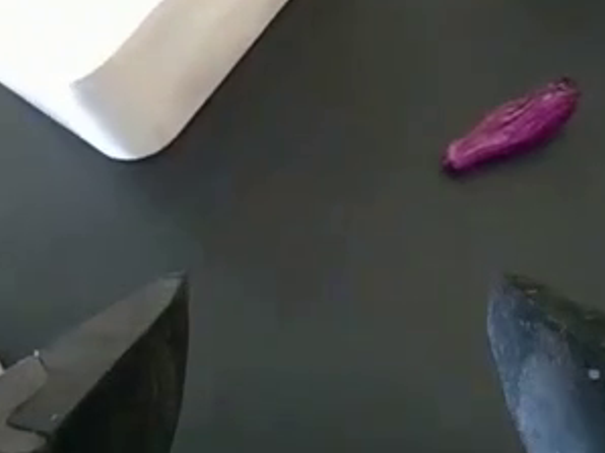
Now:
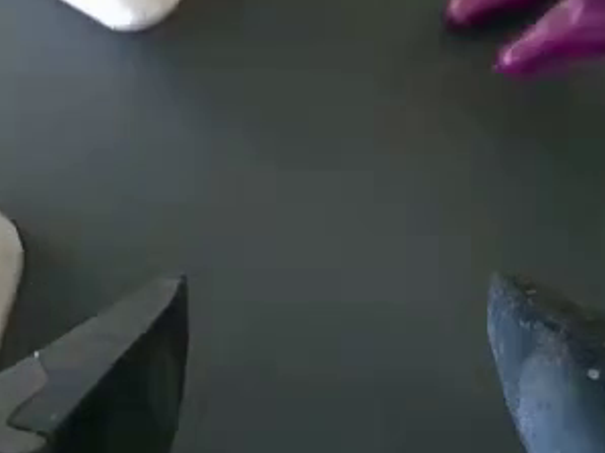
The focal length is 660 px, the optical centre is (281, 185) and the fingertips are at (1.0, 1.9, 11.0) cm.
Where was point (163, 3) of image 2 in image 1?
[163, 138]
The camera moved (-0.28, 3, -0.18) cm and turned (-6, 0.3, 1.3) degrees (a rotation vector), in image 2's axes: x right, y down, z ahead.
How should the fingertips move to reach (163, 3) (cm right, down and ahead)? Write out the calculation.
Match in image 1: (163, 138)
Lens distortion: small
With the camera's turn undone = (163, 138) rotated by (6, -0.3, -1.3) degrees = (156, 70)
Parallax in y = 70 - 3 = 67 px
Pixels from centre = 70 - 185 = -115 px
Depth = (focal length × move down - pixels from centre × move ahead) / parallax = (660 × 3 - (-115) × (-0.18)) / 67 = (1980 - 20.7) / 67 = 1959.3 / 67 = 29.2 cm
Right of the camera = (x - centre x) × depth / focal length = (163 - 281) × 29.2 / 660 = -5.2 cm
Down from the camera = (y - centre y) × depth / focal length = (3 - 185) × 29.2 / 660 = -8.1 cm
Offset = (right, down, depth) - fingertips = (-5.2, -8.1, 29.2) - (1.0, 1.9, 11.0) = (-6.2, -10.0, 18.2) cm
Between the fingers? no
